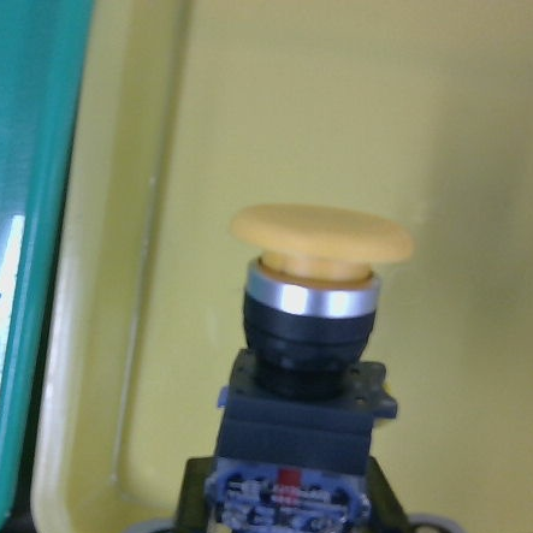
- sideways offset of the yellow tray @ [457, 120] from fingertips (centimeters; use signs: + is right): +7
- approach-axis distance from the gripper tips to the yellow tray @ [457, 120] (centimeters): 7
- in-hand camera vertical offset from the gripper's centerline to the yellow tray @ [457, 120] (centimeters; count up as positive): +12
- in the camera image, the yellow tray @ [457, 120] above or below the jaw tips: above
